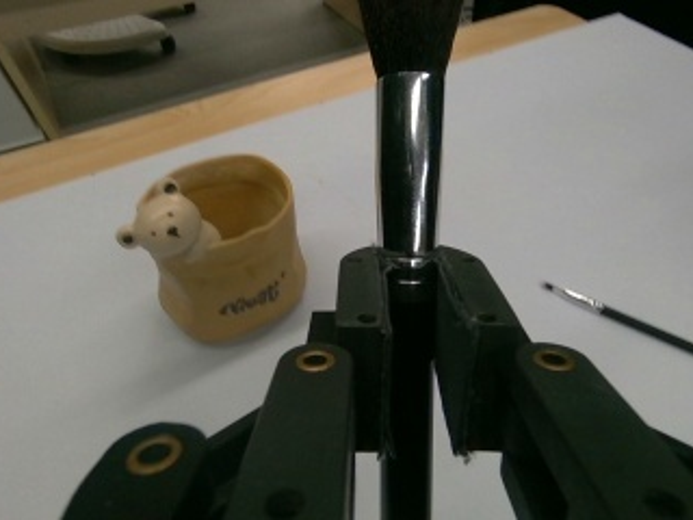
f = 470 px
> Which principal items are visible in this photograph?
A black gripper holding a large brush, a yellowish cup with a bear figure, and a thin brush are visible on a table.
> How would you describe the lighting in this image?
Rather dim
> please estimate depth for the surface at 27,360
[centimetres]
27.1
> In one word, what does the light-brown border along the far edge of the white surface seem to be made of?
Wood
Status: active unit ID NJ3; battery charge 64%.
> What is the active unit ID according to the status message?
NJ3
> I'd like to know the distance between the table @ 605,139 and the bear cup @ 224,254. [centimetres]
33.9
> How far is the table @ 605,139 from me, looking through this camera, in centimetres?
39.1
